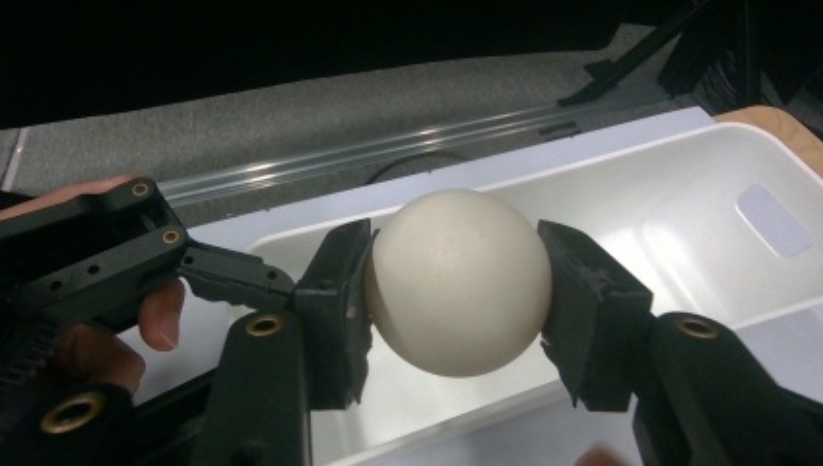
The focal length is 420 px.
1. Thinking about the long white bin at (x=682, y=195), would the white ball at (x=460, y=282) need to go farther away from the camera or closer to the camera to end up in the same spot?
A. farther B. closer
A
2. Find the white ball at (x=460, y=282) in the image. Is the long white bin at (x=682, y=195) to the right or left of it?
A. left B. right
B
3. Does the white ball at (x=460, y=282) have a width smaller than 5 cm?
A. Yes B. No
A
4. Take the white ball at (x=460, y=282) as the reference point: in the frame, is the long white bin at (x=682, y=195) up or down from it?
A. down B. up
B
